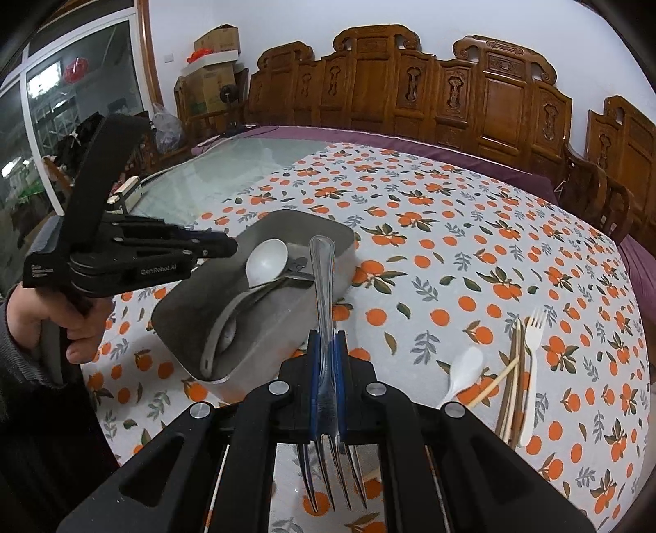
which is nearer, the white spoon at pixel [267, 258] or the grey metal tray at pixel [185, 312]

The grey metal tray.

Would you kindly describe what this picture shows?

A hand-held gripper holds a metal fork over a table with a patterned cloth, where a grey tray with spoons and some other utensils are lying, with carved wooden seating behind.

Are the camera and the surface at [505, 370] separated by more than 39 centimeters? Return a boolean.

False

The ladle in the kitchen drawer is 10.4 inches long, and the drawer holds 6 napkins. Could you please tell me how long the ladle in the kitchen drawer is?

The ladle in the kitchen drawer is 10.4 inches long.

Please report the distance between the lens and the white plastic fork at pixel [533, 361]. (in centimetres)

Approx. 18 centimeters.

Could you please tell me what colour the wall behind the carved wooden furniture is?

The wall is white.

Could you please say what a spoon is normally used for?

A spoon is normally used for eating, stirring or serving food.

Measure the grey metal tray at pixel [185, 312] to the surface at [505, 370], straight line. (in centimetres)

Approx. 33 centimeters.

